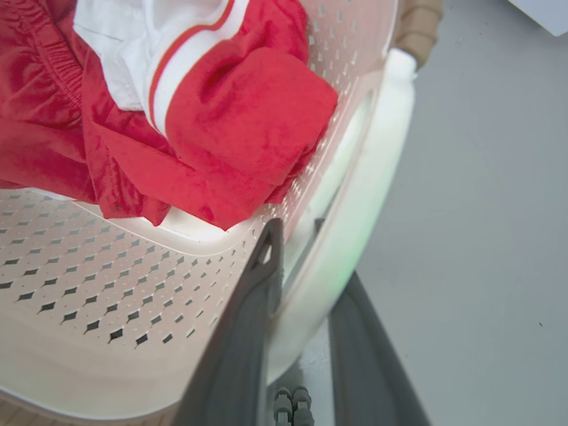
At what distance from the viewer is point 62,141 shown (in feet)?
0.655

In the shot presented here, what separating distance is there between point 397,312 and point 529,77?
0.353 m

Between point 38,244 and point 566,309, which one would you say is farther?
point 566,309

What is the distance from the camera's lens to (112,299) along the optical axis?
192 mm

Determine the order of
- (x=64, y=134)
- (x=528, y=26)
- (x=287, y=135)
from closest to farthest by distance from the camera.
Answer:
(x=287, y=135), (x=64, y=134), (x=528, y=26)

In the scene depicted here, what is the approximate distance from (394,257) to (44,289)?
0.349 meters

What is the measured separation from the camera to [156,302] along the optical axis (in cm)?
19.9

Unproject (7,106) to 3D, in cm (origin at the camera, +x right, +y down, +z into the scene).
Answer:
(-17.9, -6.9, 18.7)

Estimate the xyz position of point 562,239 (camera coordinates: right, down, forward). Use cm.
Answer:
(37.5, 3.6, 37.1)

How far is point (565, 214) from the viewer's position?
1.211ft

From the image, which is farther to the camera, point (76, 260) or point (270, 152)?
point (76, 260)

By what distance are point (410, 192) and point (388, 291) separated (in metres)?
0.131

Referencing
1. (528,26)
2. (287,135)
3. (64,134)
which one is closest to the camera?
(287,135)

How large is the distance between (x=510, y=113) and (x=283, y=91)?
0.374 meters

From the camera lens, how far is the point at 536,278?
0.373 meters

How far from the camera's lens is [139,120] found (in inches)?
7.51

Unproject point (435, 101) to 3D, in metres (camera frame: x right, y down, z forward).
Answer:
(0.194, -0.143, 0.365)

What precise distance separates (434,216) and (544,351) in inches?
9.65

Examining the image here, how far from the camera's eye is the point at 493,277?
1.225 feet

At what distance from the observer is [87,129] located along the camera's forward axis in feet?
0.641

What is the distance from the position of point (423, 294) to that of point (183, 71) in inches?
14.60

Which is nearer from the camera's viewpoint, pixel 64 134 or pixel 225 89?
pixel 225 89

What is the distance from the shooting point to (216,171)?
0.542 ft
